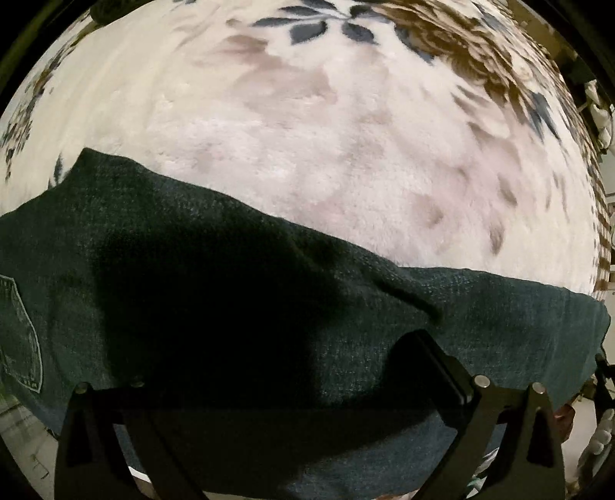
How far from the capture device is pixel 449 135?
0.161 metres

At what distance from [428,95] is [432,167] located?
8.8 cm

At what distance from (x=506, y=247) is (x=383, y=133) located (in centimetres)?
16.2

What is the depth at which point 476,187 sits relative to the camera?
161 mm

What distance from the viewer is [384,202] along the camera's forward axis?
0.146 m

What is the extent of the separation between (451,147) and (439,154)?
2.1 cm

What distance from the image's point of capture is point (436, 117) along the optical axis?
0.160 m

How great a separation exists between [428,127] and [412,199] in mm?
77

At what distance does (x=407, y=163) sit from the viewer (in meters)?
0.150

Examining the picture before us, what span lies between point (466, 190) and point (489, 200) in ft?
0.114

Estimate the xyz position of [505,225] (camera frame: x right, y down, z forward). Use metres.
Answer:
(0.194, -0.036, 0.170)

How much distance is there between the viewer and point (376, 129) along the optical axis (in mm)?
149

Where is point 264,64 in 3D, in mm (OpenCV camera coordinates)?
(-36, -158, 135)

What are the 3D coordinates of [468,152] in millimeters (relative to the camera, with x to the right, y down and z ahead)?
(147, -101, 162)

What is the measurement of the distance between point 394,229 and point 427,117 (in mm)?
116

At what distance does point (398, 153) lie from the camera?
0.491ft

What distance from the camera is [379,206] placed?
14.5cm

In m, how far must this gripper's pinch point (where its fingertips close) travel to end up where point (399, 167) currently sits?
0.122

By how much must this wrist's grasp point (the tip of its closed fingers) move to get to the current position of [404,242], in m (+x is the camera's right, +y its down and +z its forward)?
(0.065, -0.048, 0.019)

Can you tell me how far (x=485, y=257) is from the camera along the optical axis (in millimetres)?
166
